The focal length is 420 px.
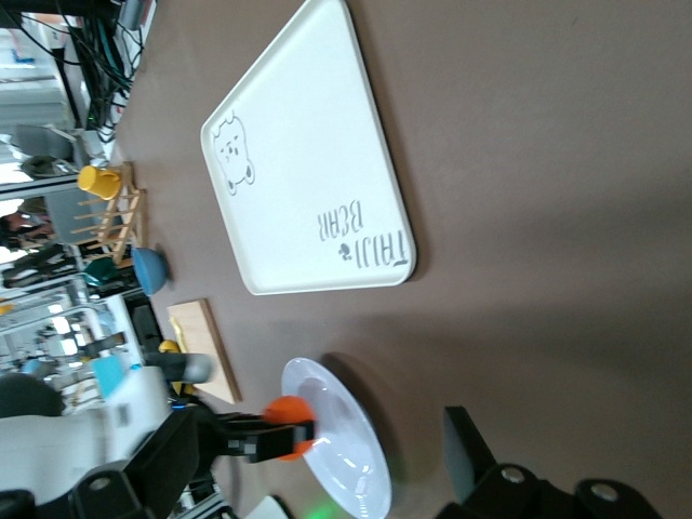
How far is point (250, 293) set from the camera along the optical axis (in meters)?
0.69

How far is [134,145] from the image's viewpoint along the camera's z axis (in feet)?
3.30

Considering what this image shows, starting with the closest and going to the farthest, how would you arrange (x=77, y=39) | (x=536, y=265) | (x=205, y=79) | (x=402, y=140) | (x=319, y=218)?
(x=536, y=265) < (x=402, y=140) < (x=319, y=218) < (x=205, y=79) < (x=77, y=39)

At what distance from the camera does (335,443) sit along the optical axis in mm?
567

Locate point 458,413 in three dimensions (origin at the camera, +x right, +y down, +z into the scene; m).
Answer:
(0.037, 0.050, 0.138)

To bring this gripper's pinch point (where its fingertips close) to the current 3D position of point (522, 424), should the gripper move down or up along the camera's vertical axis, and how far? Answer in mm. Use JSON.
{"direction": "down", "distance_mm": 69}

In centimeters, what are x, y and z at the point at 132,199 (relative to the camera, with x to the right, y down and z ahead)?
(-57.5, -16.4, 110.7)

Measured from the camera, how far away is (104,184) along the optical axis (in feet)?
3.48

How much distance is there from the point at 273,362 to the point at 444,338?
15.94 inches

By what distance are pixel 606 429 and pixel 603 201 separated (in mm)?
152

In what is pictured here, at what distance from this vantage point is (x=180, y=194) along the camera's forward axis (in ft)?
2.74

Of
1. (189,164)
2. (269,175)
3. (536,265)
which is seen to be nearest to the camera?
(536,265)

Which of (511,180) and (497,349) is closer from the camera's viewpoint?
(511,180)

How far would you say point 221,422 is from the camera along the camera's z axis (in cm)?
46.1

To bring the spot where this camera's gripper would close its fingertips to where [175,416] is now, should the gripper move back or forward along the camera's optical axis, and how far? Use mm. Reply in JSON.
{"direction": "back", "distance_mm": 26}

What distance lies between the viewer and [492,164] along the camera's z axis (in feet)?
0.94

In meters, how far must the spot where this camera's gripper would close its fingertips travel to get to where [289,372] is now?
0.43

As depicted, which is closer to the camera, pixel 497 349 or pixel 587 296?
pixel 587 296

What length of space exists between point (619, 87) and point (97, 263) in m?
1.27

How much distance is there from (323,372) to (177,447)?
14.52 inches

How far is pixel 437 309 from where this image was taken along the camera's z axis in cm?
36.6

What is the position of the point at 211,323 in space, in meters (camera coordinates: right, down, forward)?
(-0.294, 0.134, 0.896)

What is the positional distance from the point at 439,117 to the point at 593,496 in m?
0.27

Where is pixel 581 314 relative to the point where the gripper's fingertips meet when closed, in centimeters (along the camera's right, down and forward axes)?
(16.0, -2.6, 10.2)

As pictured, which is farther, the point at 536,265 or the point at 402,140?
the point at 402,140

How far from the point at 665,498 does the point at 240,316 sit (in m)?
0.64

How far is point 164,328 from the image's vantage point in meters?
1.32
